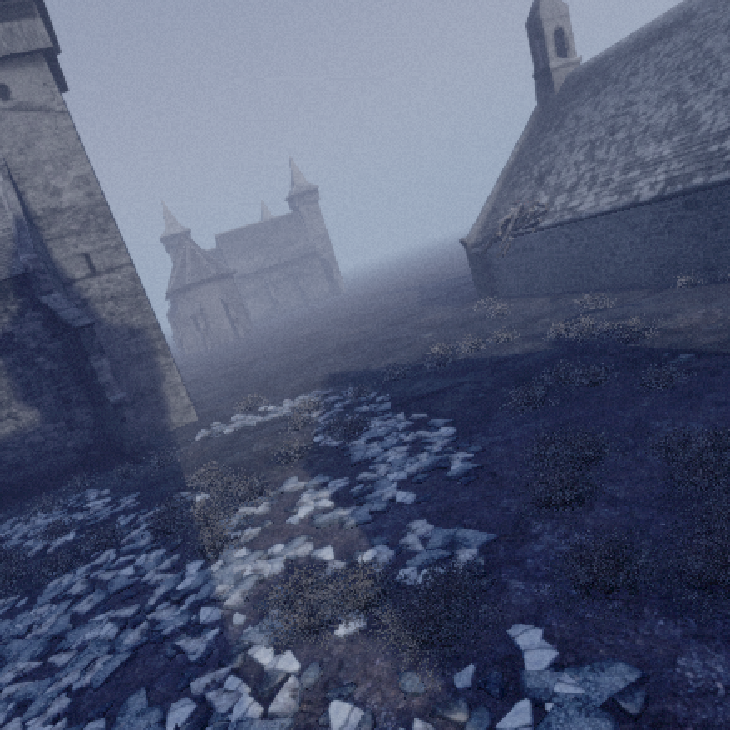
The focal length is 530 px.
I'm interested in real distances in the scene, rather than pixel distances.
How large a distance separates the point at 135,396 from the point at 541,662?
19449 mm

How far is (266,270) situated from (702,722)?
76.2m

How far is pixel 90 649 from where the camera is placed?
7.20 metres

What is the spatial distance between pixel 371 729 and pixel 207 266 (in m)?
60.0

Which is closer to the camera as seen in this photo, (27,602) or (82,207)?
(27,602)

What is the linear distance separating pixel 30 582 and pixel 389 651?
8841mm

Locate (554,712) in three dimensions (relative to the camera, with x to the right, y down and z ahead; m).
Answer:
(1.58, 2.90, 4.19)

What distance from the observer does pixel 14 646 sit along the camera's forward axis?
7.94 m

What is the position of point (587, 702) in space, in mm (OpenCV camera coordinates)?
(1854, 2818, 4207)

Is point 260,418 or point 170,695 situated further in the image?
point 260,418

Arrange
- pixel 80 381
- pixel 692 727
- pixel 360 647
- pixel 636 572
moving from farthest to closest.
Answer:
pixel 80 381 > pixel 360 647 > pixel 636 572 > pixel 692 727

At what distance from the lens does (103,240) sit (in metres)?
20.1

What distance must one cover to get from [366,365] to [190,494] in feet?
36.0

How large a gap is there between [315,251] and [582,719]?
7705cm

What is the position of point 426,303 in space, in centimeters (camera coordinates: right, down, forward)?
(397, -384, 3546)

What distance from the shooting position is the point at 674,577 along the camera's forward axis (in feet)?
16.8

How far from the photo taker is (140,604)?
8203mm

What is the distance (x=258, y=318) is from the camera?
76.6m

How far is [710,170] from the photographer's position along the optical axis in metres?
16.5

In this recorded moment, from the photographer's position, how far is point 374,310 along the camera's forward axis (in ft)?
138

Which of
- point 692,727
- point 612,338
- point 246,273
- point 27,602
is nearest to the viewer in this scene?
point 692,727

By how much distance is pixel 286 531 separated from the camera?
9.18m

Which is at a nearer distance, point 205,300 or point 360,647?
point 360,647
